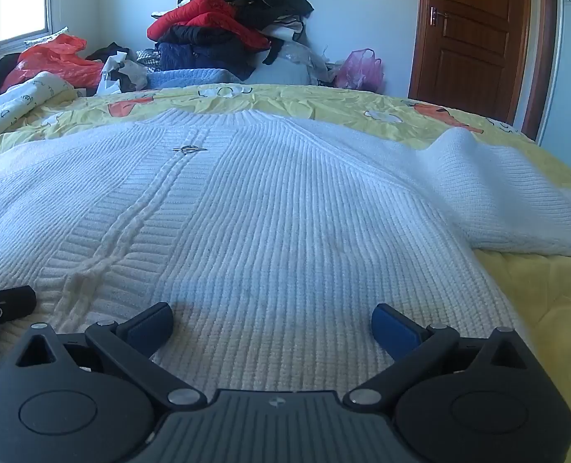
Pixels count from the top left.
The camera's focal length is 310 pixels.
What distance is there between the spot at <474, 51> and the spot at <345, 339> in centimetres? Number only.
235.2
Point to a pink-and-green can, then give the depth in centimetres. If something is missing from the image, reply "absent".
absent
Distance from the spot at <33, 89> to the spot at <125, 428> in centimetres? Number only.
75.2
